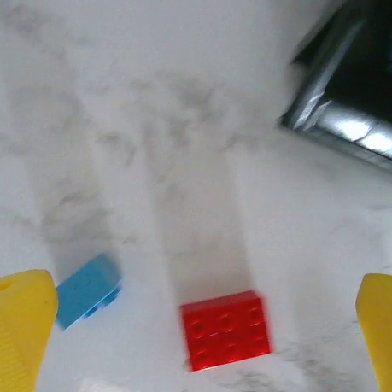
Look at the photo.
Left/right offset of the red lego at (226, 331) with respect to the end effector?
0.4 inches to the right
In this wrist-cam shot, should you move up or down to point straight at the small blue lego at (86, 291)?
Down
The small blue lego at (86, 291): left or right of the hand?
Left
